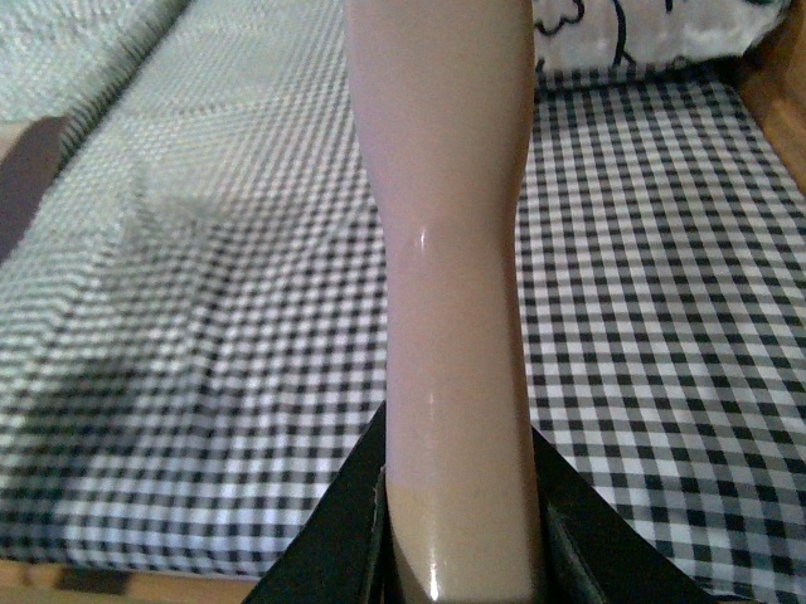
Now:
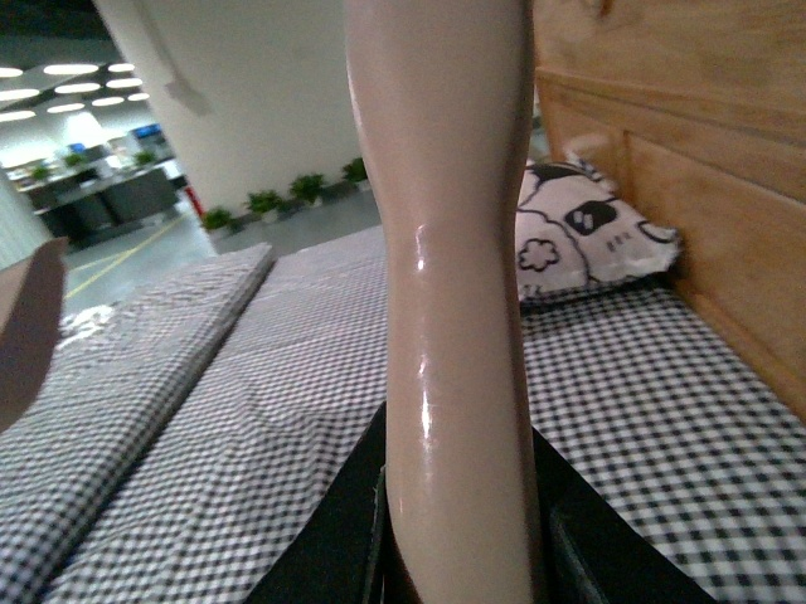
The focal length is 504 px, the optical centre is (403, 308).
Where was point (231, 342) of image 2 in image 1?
[126, 100]
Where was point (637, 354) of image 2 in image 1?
[664, 185]
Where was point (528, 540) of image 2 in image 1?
on the gripper
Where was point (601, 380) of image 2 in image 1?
[600, 219]
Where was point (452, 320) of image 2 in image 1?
moved
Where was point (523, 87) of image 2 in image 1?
moved
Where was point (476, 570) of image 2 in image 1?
moved
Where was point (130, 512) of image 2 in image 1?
out of view
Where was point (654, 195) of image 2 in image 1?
out of view
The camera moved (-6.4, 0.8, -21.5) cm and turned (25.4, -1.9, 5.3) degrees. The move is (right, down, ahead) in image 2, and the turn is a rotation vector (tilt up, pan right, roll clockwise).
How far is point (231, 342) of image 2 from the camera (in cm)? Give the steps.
In image 1: (126, 100)
Lens distortion: small
Corrected for the turn = (126, 100) rotated by (-25.4, 1.9, -5.3) degrees = (158, 358)
Parallax in x = 158 − 231 = -73 px
Pixels from centre = 158 − 403 = -245 px
Depth = (focal length × move right − pixels from centre × move ahead) / parallax = (504 × (-6.4) − (-245) × (-21.5)) / (-73) = (-3225.6 − 5267.5) / (-73) = -8493.1 / (-73) = 116.3 cm
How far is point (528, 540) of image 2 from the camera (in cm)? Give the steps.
In image 1: it moves with the camera, so can't triangulate
Depth ≈ 7.0 cm
